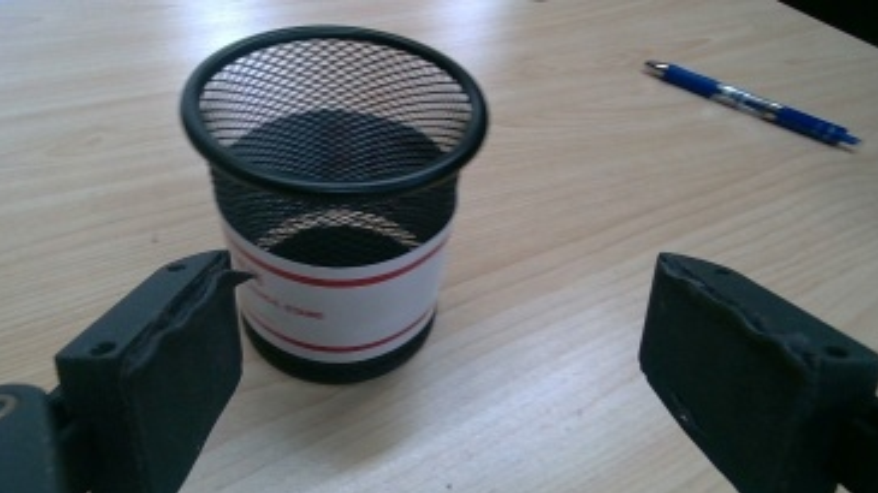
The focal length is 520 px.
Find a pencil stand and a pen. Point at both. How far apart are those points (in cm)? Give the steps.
Pencil stand: pixel (335, 114), depth ≈ 18.8 cm
Pen: pixel (730, 94), depth ≈ 36.7 cm
Difference in the image plane ≈ 26.6 cm
Depth difference = 36.7 − 18.8 = 17.9 cm
Distance = √(difference in the image plane² + depth difference²) = √(26.6² + 17.9²) = 32.1 cm
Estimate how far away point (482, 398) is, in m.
0.205
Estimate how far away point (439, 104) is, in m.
0.175
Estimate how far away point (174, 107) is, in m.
0.312
